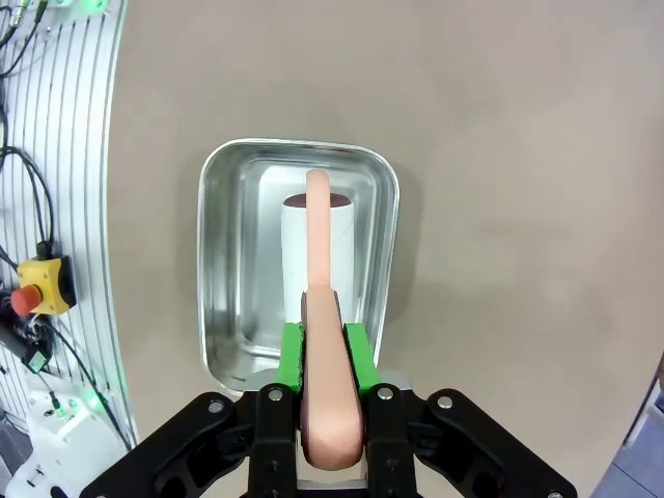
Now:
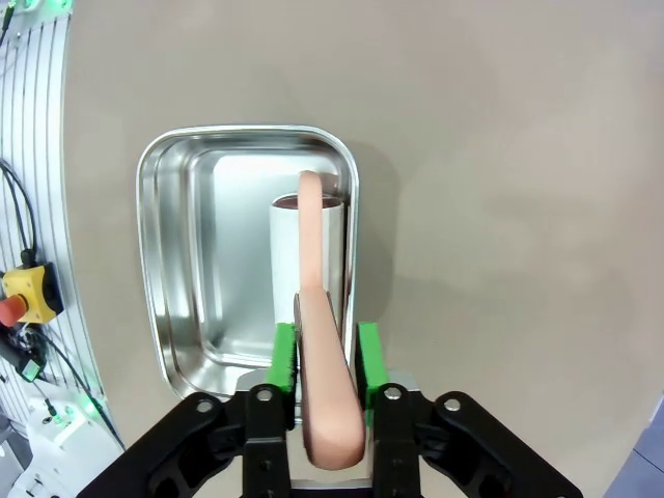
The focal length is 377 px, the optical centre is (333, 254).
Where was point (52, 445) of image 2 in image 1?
[55, 437]
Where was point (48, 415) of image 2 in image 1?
[50, 408]
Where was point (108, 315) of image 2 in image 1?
[140, 308]
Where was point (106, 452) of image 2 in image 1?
[108, 447]
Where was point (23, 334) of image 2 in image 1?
[31, 325]
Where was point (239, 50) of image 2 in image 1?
[291, 72]
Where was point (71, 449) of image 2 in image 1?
[73, 442]
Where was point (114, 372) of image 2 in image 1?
[139, 364]
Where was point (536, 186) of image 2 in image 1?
[541, 209]
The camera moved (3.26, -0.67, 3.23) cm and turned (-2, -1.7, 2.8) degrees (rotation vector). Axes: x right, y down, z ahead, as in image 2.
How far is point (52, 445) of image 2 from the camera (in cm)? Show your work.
Match in image 1: (55, 437)
Lens distortion: too large to triangulate
Depth: about 43.5 cm
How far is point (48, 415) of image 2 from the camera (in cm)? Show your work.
Match in image 1: (50, 408)
Lens distortion: too large to triangulate
Depth: about 49.4 cm
